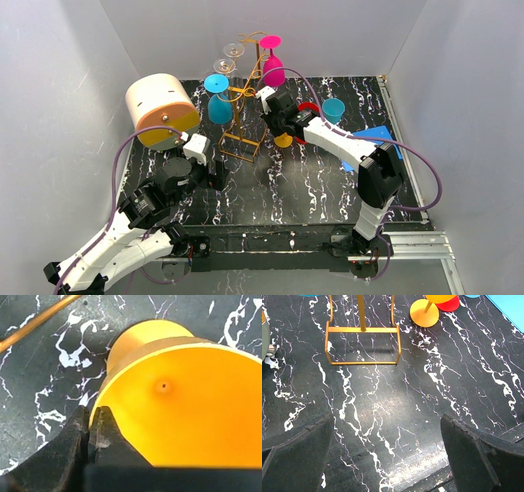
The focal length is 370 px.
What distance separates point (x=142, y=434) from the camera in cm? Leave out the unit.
20.1
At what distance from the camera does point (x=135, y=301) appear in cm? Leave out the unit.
27.9
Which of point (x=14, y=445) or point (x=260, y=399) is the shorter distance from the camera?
point (x=260, y=399)
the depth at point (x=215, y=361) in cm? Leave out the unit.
17.5
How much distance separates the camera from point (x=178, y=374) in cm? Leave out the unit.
20.7
